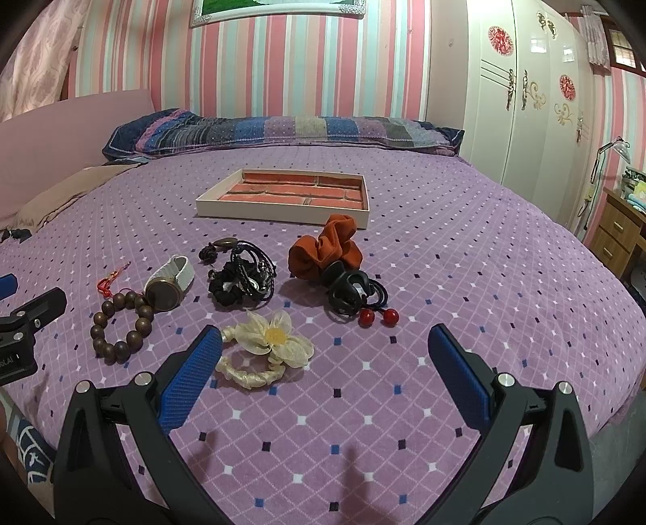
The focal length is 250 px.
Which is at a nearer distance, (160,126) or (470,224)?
(470,224)

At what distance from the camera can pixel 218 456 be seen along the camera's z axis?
13.4cm

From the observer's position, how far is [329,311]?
25.9cm

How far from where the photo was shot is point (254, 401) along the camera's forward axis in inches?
6.99

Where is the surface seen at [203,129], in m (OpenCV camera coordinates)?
(-0.679, -0.729, 1.175)

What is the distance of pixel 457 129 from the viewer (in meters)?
1.233

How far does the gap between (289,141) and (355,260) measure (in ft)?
3.568

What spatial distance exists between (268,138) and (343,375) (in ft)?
4.065

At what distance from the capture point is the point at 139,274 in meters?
0.290

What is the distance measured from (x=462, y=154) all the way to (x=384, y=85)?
83.5 cm

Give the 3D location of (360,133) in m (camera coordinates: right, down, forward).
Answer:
(0.205, -0.659, 1.207)

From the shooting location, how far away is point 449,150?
1.247 metres

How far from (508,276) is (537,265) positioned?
0.116 m

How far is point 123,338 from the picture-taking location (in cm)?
20.3

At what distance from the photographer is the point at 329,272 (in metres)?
0.255

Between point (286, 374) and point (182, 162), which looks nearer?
point (286, 374)

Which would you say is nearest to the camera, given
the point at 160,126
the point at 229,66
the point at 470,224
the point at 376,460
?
the point at 376,460
